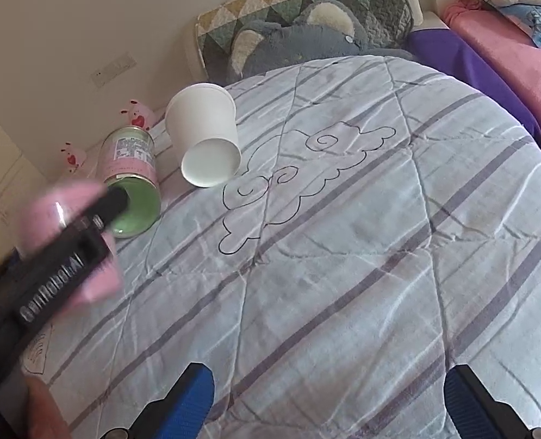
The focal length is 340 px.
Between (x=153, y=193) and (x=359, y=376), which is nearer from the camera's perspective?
(x=359, y=376)

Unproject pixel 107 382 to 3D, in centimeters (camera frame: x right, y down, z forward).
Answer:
(-11.9, 10.6, 19.5)

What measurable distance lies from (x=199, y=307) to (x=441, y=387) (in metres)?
0.147

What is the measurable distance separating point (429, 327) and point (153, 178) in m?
0.253

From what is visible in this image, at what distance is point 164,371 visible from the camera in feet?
0.596

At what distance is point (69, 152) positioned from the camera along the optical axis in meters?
1.457

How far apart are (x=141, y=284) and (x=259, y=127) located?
188 mm

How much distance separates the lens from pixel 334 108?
302mm

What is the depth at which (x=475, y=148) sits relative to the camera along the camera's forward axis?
7.87 inches

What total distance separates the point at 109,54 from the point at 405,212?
4.919 ft

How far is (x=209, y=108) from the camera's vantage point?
0.290 metres

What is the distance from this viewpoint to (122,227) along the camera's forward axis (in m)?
0.290

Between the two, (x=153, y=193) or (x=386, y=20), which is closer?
(x=153, y=193)

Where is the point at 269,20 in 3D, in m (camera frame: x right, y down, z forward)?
(-0.028, -0.614, 0.904)

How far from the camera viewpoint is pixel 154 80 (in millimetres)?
1306

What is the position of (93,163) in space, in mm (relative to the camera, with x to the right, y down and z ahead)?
(-824, -287, 1393)

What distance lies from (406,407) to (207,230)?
0.184 meters

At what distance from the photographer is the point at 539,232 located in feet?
0.460

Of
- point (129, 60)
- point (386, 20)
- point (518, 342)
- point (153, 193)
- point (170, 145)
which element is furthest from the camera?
point (129, 60)

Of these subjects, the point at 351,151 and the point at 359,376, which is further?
the point at 351,151

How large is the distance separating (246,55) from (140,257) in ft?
2.644

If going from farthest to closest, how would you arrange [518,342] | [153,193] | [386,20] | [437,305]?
[386,20]
[153,193]
[437,305]
[518,342]

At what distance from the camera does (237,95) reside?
424 mm
